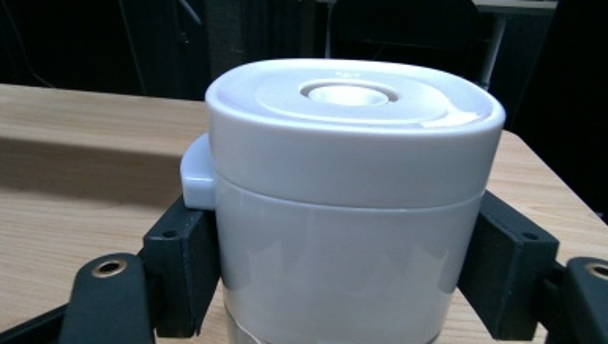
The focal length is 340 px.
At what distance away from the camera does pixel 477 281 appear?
78 millimetres

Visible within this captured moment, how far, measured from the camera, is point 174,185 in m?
0.316

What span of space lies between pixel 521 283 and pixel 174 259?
6.9 centimetres

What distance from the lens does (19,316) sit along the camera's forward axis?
0.616 ft

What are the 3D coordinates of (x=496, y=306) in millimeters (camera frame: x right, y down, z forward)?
(41, 28, 72)

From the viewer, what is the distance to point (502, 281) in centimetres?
7.0

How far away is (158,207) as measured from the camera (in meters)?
0.284

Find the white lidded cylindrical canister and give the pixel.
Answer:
[348, 204]

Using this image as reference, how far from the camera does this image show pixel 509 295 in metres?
0.069

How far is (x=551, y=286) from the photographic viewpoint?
0.066m

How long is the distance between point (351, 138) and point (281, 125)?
11mm

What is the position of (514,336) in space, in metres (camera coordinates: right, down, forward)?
(0.044, 0.035, 0.072)

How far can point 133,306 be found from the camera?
0.178 ft
